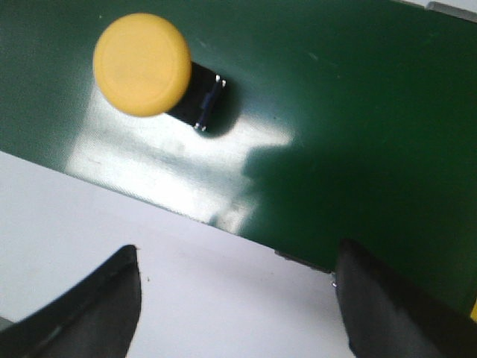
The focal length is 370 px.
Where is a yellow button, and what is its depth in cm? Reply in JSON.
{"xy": [141, 59], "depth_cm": 13.4}
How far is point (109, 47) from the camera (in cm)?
13.5
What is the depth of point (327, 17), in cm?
20.1
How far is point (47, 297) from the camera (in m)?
0.299
